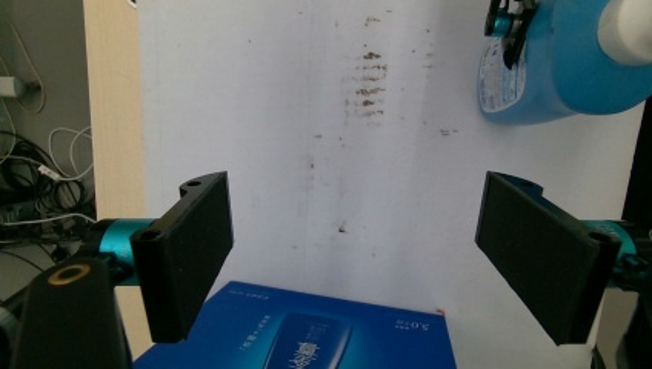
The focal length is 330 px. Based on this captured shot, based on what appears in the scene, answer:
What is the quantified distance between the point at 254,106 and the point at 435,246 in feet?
0.79

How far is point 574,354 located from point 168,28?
0.55m

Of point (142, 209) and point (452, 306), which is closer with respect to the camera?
point (452, 306)

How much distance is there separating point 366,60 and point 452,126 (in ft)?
0.35

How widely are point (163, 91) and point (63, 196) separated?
3.983 feet

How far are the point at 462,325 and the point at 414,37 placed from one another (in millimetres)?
296

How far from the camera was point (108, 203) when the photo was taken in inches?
17.28

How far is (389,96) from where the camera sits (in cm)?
32.9

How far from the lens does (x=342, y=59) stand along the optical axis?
334 millimetres

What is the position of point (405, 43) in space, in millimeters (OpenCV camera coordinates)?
(76, -135, 320)

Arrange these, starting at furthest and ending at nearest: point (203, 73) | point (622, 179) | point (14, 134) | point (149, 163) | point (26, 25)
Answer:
point (14, 134) > point (26, 25) > point (149, 163) > point (203, 73) > point (622, 179)

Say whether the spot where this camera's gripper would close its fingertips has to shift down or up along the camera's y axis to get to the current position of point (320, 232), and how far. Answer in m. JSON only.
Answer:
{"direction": "down", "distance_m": 0.045}

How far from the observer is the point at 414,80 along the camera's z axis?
1.058ft

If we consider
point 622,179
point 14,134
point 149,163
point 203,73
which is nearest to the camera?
point 622,179

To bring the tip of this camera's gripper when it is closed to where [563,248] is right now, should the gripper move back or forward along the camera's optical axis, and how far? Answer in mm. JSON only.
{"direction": "back", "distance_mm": 43}

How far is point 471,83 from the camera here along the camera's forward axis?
1.026 feet

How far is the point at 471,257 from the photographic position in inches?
13.26

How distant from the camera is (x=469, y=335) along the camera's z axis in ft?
1.15

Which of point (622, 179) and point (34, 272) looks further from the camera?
point (34, 272)

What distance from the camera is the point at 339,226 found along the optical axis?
36.1 cm

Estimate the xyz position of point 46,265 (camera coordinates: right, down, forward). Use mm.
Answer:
(-1092, 315, 1295)

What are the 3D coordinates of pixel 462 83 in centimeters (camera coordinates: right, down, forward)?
(12.8, -9.5, 31.4)

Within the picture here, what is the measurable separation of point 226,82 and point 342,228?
202 millimetres

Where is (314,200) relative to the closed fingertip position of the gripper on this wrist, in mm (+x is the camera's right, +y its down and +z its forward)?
(-22, 10, 248)

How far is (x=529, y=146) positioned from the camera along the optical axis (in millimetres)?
310

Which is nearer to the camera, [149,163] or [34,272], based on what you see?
[149,163]

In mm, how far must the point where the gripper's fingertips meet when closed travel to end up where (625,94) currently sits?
140
